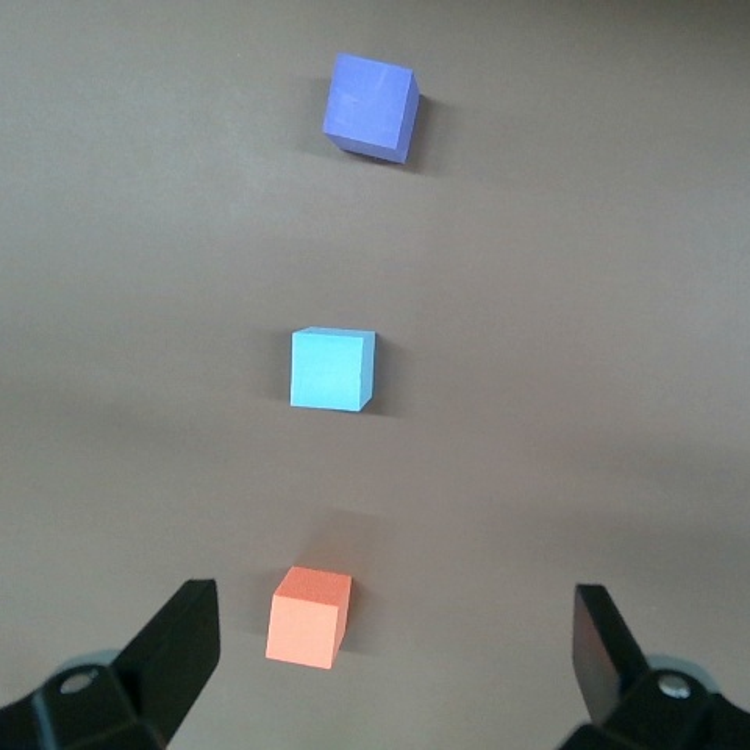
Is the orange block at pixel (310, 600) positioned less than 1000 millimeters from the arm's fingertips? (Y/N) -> Y
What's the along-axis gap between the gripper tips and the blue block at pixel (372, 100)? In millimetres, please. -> 324 millimeters
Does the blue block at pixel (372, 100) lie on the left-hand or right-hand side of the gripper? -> left
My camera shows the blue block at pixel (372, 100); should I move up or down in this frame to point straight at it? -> up
